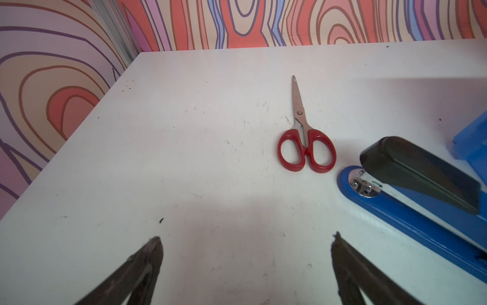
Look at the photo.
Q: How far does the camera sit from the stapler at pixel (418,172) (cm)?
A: Around 11.5 centimetres
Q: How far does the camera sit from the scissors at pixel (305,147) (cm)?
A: Around 20.3 centimetres
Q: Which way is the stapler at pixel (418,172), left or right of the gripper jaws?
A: Right
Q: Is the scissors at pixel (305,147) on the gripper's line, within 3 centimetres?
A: No
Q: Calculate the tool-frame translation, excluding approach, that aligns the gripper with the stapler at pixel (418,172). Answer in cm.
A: 11.9 centimetres to the right and 2.3 centimetres up
